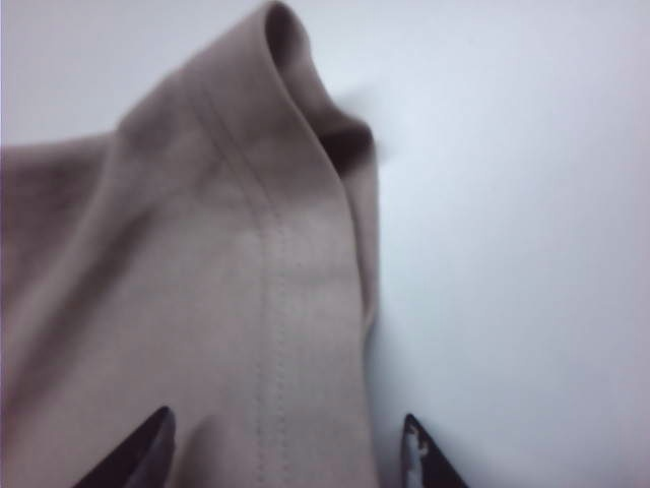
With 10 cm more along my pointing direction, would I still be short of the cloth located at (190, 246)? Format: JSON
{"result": false}
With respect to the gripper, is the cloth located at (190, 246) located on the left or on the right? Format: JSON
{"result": "left"}
